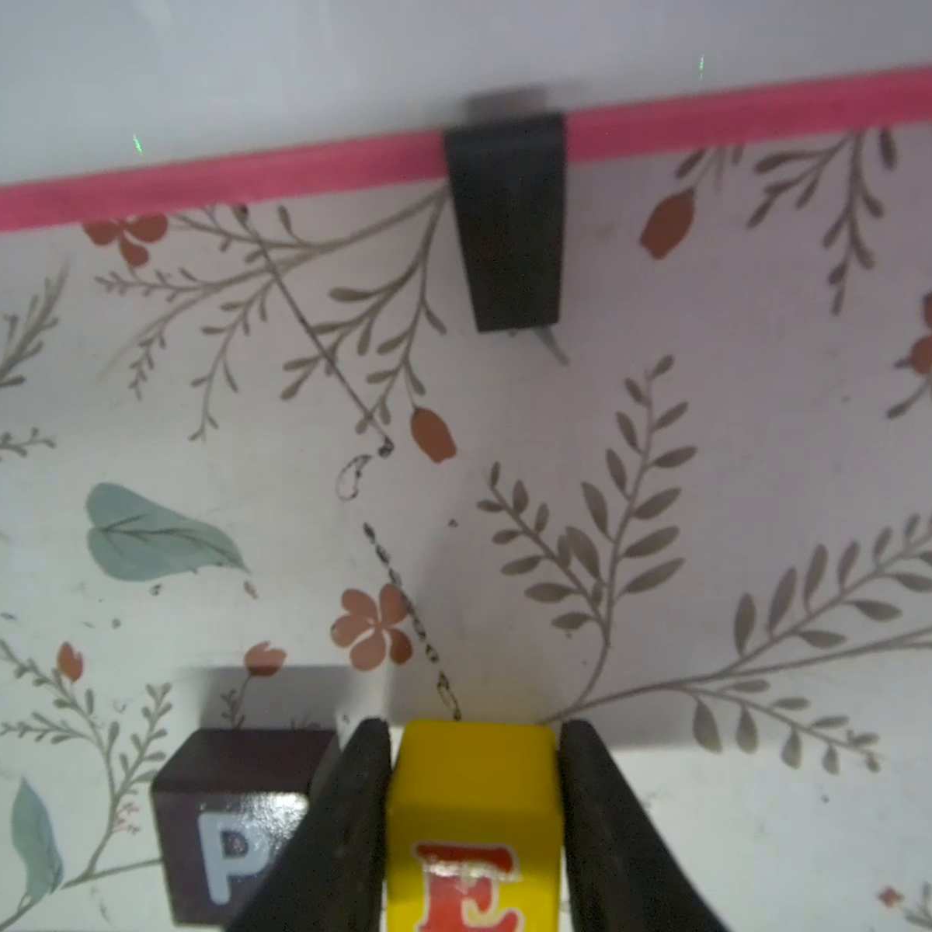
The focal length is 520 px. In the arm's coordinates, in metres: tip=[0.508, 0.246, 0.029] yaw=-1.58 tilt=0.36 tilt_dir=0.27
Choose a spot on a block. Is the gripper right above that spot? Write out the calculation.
Block: pixel (473, 791)
Spot straight below the gripper: (477, 757)
Error right in the image ≈ 0.000 m
Error up in the image ≈ 0.001 m
Image right, in the arm's axes = (cos(yaw), sin(yaw)) = (cos(-1.58), sin(-1.58)) = (-0.009, -1.000)
Image up, in the arm's axes = (-sin(yaw), cos(yaw)) = (1.000, -0.009)
Move = error right × image right + error up × image up = 0.000 × (-0.009, -1.000) + 0.001 × (1.000, -0.009) = (0.001, 0.000) m
Target = tip + move = (0.508, 0.246) + (0.001, 0.000) = (0.509, 0.246) m
Length of the move = √(0.001² + 0.000²) = 0.001 m
Lined up (within 0.02 m)? 0.001 < 0.02, so yes
